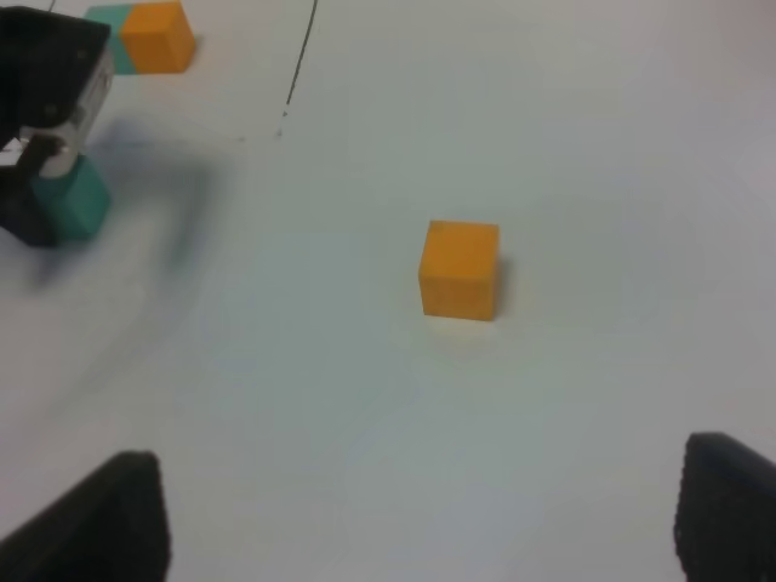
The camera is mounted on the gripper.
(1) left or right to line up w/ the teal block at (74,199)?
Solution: Left
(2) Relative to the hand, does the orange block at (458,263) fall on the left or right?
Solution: Right
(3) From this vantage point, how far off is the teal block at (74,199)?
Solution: 47.4 cm
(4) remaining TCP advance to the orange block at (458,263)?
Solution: 27.1 cm
